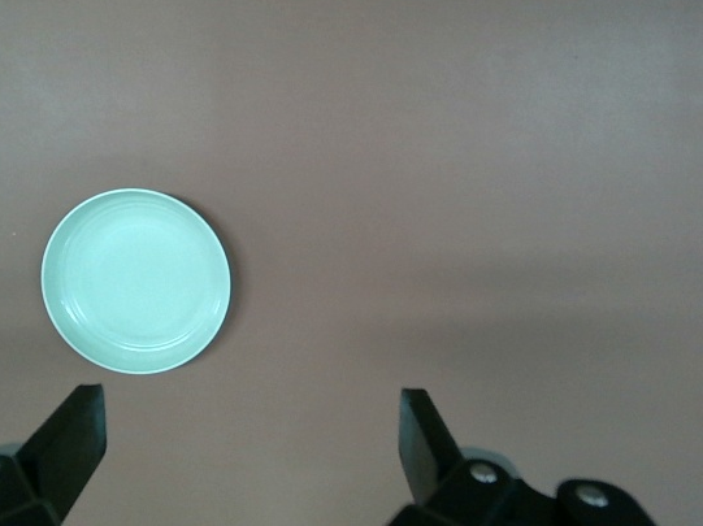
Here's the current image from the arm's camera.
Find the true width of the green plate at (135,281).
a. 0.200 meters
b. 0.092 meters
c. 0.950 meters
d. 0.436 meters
a
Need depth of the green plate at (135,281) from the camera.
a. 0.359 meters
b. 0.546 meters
b
